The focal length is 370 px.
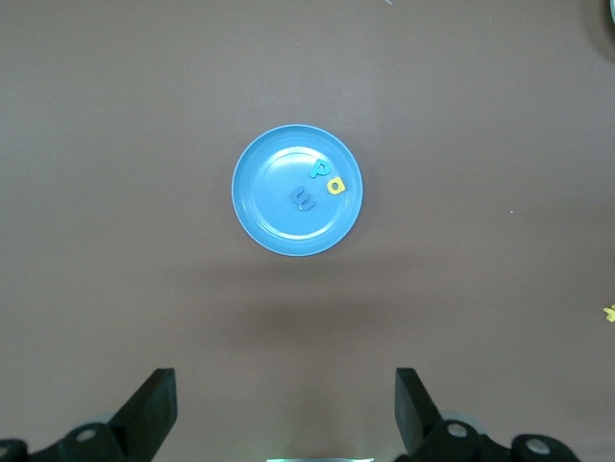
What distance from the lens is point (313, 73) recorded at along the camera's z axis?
556mm

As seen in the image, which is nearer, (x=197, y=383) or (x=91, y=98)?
(x=91, y=98)

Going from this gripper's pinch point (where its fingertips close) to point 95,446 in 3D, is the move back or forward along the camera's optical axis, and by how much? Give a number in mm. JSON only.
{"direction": "back", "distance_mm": 66}

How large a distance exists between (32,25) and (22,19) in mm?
14

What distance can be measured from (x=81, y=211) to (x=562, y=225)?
774 millimetres

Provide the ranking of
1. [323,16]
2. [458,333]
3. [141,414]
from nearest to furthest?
[141,414], [323,16], [458,333]

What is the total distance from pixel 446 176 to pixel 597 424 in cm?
52.4

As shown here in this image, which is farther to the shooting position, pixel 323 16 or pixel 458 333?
pixel 458 333

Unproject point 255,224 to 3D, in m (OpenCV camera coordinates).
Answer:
(-0.086, -0.016, 0.580)

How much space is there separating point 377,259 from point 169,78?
42.4cm

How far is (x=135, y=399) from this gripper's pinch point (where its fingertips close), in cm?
6.4

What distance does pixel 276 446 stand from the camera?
0.664m

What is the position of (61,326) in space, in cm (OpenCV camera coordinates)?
(-42.3, 15.5, 62.6)

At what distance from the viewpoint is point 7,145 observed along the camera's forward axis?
0.574m

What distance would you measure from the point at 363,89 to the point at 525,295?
16.73 inches

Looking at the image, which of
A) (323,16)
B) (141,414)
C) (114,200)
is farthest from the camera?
(114,200)

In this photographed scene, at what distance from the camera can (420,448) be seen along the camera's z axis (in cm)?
9.9

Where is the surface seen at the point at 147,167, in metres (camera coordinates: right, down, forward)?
(-0.255, -0.105, 0.580)

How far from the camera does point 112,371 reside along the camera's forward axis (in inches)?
25.19

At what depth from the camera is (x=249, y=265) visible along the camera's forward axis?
60.7 cm

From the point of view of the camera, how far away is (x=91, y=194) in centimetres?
58.7

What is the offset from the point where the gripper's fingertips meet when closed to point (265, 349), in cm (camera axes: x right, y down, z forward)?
(-6.6, 13.2, 46.8)

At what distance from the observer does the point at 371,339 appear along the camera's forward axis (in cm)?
62.8

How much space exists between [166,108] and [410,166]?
15.16 inches

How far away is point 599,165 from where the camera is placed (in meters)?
0.578

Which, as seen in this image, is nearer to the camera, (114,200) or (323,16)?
(323,16)

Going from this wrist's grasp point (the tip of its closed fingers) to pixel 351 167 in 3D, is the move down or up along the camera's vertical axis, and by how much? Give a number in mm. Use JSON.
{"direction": "up", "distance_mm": 163}
